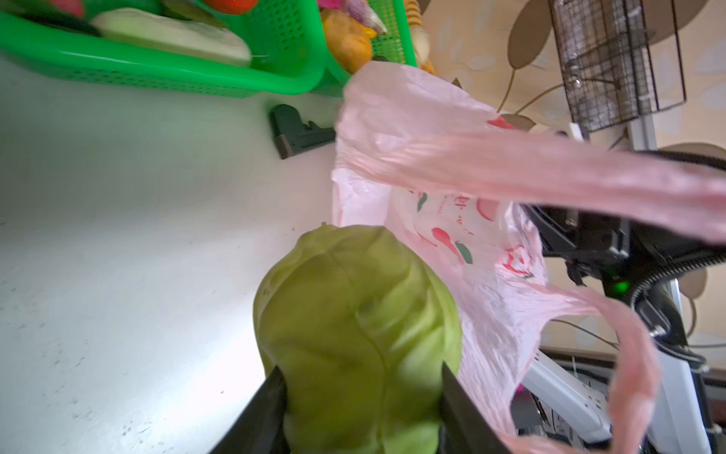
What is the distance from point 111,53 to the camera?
15.1cm

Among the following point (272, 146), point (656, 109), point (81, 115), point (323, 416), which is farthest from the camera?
point (656, 109)

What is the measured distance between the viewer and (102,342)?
0.194 m

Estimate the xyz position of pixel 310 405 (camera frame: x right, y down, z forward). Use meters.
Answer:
(-0.014, 0.044, 0.067)

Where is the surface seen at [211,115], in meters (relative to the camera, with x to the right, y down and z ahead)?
(-0.166, -0.114, 0.277)

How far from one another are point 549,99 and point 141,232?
0.767 metres

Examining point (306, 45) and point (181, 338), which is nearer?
point (181, 338)

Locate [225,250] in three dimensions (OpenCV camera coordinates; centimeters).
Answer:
(-14.6, 2.3, 26.9)

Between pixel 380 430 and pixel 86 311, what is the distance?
0.247m

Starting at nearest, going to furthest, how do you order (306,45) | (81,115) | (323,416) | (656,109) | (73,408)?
(323,416) < (73,408) < (81,115) < (306,45) < (656,109)

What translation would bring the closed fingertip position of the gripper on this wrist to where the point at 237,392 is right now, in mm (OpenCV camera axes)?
(-127, 107, 164)

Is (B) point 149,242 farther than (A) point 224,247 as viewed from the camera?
No

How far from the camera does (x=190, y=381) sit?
23.1 cm

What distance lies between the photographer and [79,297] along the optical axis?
188mm

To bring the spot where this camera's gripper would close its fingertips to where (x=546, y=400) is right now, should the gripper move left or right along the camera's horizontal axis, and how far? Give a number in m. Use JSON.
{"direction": "right", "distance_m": 0.302}

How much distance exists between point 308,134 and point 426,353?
13.10 inches

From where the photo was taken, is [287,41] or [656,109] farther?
[656,109]

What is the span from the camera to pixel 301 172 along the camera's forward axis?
35.9cm

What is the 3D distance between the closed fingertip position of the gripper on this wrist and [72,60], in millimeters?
217

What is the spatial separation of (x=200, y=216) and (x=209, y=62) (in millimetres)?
133

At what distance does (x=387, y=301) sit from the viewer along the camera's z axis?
0.072 m

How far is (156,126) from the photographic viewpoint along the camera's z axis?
0.782 ft

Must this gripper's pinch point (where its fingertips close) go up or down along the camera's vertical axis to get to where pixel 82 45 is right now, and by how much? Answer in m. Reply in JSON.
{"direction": "up", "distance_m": 0.146}

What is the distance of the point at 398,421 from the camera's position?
65 millimetres

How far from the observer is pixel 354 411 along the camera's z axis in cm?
6.4

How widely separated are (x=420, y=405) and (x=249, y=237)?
10.54 inches

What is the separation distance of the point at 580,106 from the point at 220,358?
640 mm
